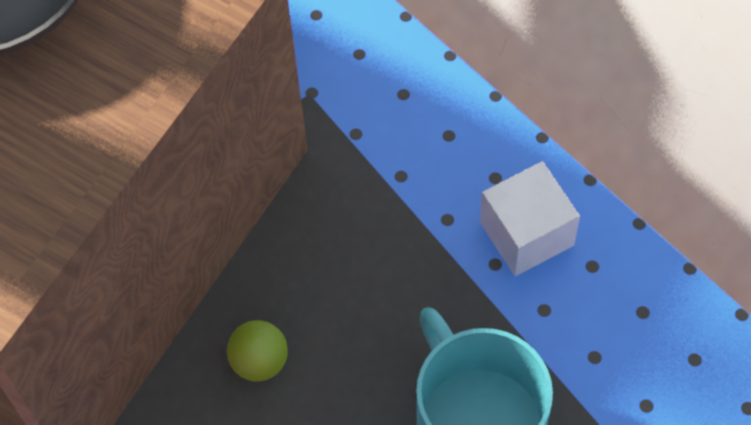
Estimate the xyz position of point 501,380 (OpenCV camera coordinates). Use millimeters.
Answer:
(90, 119, 1181)

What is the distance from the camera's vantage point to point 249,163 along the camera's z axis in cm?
116.7

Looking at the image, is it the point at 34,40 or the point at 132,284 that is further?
the point at 132,284

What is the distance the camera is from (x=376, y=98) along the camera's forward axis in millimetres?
1289

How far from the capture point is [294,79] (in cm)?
116.7

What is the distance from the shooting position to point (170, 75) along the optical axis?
102.5 cm

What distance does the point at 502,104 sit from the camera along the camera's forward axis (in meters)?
1.28

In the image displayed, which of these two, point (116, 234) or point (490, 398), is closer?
point (116, 234)

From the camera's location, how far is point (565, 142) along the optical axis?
170.4 cm

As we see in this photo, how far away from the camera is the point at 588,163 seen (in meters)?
1.69

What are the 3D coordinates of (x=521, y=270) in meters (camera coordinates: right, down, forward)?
(0.107, 0.042, 1.217)

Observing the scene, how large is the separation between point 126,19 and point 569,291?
38.8cm

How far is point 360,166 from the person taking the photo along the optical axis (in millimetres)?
1263

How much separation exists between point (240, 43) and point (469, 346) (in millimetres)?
266

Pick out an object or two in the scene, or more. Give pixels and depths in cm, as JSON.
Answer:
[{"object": "ball", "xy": [257, 351], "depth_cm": 115.6}, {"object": "mug", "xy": [480, 378], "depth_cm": 118.2}]

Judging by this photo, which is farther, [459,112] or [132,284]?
[459,112]

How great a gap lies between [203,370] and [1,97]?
27.4 centimetres

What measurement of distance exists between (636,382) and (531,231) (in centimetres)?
13.1
